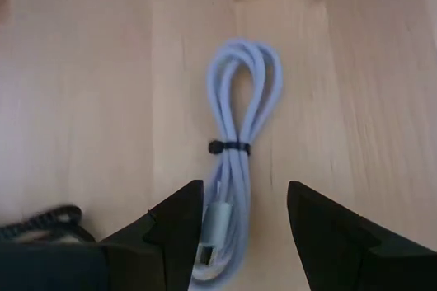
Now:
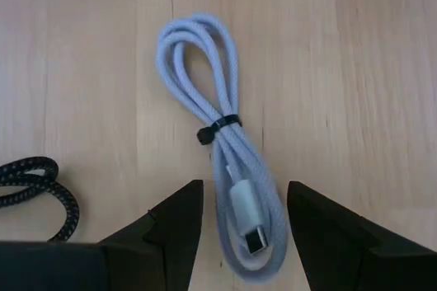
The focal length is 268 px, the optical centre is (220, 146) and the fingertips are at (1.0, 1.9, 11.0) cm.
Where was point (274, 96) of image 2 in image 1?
[280, 141]
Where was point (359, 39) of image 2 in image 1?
[357, 84]
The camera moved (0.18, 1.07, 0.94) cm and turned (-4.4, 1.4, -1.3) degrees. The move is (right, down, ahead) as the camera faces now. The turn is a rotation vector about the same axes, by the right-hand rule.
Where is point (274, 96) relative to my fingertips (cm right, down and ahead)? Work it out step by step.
Same point in image 1: (280, 141)
Lens distortion: small
Corrected for the turn = (280, 141) rotated by (4.4, -1.4, 1.3) degrees = (274, 122)
Shift in y = 122 - 96 = 26 px
Pixels from centre = 122 - 146 = -24 px
Depth = (focal length * move down - pixels from centre * move ahead) / shift = (268 * 1.07 - (-24) * 0.94) / 26 = (286.76 - (-22.56)) / 26 = 309.32 / 26 = 11.9 cm
Right of the camera = (x - centre x) * depth / focal length = (274 - 220) * 11.9 / 268 = 2.4 cm
Down from the camera = (y - centre y) * depth / focal length = (96 - 146) * 11.9 / 268 = -2.2 cm
Offset = (right, down, depth) - fingertips = (2.4, -2.2, 11.9) - (1.0, 1.9, 11.0) = (1.4, -4.1, 0.9) cm
If I closed now, would that point be between the fingertips? no
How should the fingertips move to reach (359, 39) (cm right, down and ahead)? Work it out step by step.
Same point in image 1: (357, 84)
Lens distortion: small
Corrected for the turn = (357, 84) rotated by (4.4, -1.4, 1.3) degrees = (353, 66)
Shift in y = 66 - 39 = 27 px
Pixels from centre = 66 - 146 = -80 px
Depth = (focal length * move down - pixels from centre * move ahead) / shift = (268 * 1.07 - (-80) * 0.94) / 27 = (286.76 - (-75.2)) / 27 = 361.96 / 27 = 13.4 cm
Right of the camera = (x - centre x) * depth / focal length = (359 - 220) * 13.4 / 268 = 7.0 cm
Down from the camera = (y - centre y) * depth / focal length = (39 - 146) * 13.4 / 268 = -5.3 cm
Offset = (right, down, depth) - fingertips = (7.0, -5.3, 13.4) - (1.0, 1.9, 11.0) = (6.0, -7.2, 2.4) cm
If I closed now, would that point be between the fingertips? no
